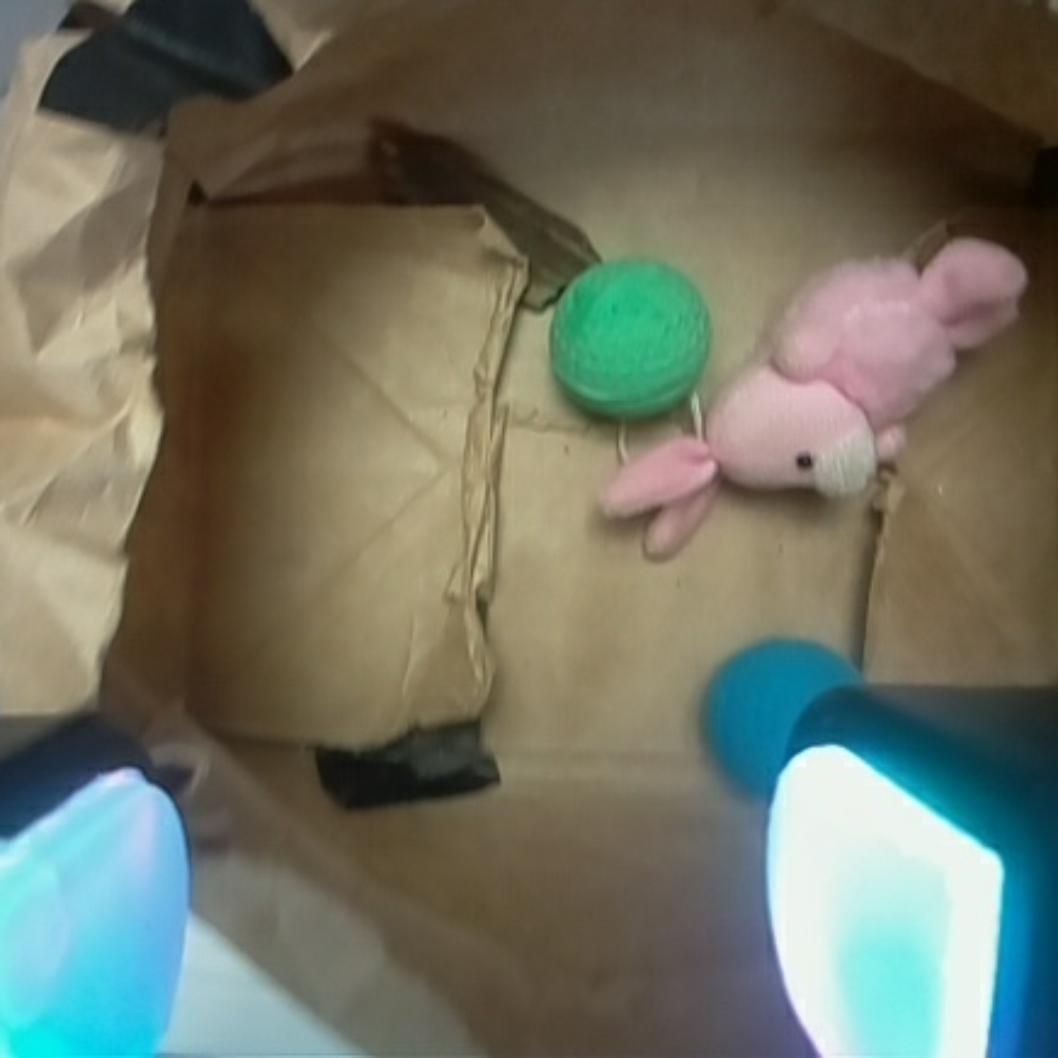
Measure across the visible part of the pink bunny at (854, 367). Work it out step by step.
Actual span ≈ 10.5 cm
Opposite edges: (665, 557), (981, 241)
Apparent span = √((981 - 665)² + (557 - 241)²) = 447 px
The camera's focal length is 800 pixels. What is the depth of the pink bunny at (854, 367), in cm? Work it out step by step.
Depth = focal length × actual span / apparent span = 800 × 10.5 / 447 = 18.8 cm
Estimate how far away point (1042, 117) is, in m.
0.155
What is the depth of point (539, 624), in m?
0.222
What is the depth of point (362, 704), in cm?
21.8
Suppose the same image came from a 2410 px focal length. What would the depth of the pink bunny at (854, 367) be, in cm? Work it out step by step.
Depth = focal length × actual span / apparent span = 2410 × 10.5 / 447 = 56.6 cm
